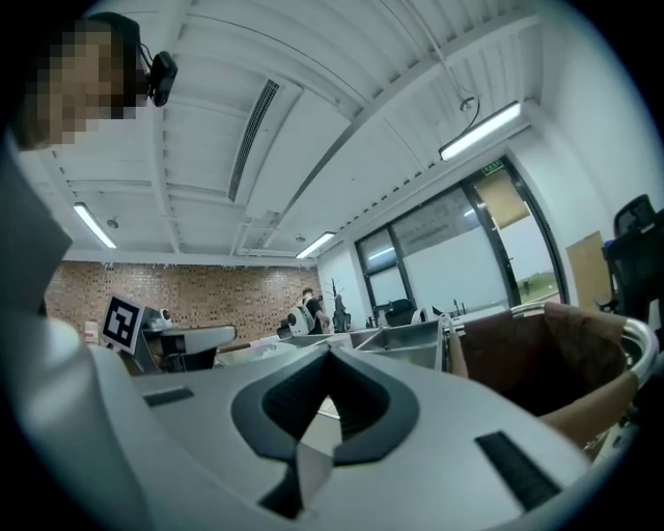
The point at (408, 315) appears at a camera distance of 1.87 m.
The point at (238, 214) appears at a camera distance of 2.42 m.
The point at (442, 157) appears at a camera distance of 1.42 m.
The point at (420, 324) appears at a camera distance of 0.49 m.
The point at (257, 217) appears at a camera distance of 2.09 m.
The point at (418, 170) appears at a camera distance of 2.30 m.
A straight line from the point at (442, 157) to the point at (257, 217) would be 2.54 m long.
